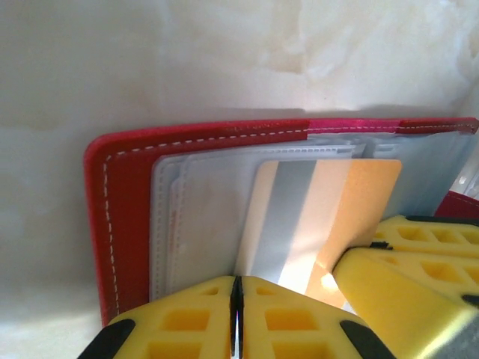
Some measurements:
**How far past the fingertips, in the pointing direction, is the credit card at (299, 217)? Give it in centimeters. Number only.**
0.7

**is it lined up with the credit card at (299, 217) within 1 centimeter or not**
No

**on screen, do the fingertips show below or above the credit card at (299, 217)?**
Below

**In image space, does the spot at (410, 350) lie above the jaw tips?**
No

